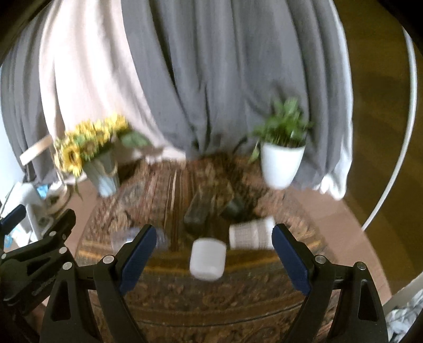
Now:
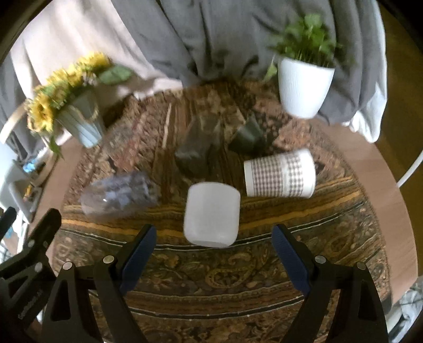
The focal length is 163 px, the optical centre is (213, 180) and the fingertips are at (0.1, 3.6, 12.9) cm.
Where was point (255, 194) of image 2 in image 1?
[236, 248]
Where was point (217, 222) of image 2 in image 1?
[212, 262]
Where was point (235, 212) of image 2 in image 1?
[222, 257]
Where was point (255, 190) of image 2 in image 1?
[236, 245]
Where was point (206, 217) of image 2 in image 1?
[205, 259]
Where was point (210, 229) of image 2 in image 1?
[207, 267]
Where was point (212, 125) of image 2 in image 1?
[210, 200]
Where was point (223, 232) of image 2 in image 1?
[215, 268]
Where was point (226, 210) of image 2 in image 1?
[217, 256]
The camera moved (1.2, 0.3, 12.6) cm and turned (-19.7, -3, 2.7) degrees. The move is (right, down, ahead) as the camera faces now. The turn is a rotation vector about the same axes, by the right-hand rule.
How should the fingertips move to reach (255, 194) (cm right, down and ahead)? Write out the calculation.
In image 1: (236, 248)
Lens distortion: too large to triangulate
Estimated depth ≈ 22.2 cm
Right of the camera = (x - centre x) · depth / focal length = (255 - 213) · 22.2 / 163 = 5.7 cm
Down from the camera = (y - centre y) · depth / focal length = (194 - 180) · 22.2 / 163 = 1.9 cm
Offset = (right, down, depth) - fingertips = (5.7, 1.9, 22.2) - (0.1, 3.6, 12.9) = (5.6, -1.7, 9.3) cm
Between the fingers? no
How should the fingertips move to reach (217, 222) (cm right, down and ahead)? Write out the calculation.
In image 1: (212, 262)
Lens distortion: too large to triangulate
Estimated depth ≈ 17.0 cm
Right of the camera = (x - centre x) · depth / focal length = (217 - 213) · 17.0 / 163 = 0.4 cm
Down from the camera = (y - centre y) · depth / focal length = (222 - 180) · 17.0 / 163 = 4.4 cm
Offset = (right, down, depth) - fingertips = (0.4, 4.4, 17.0) - (0.1, 3.6, 12.9) = (0.3, 0.8, 4.1) cm
Between the fingers? no
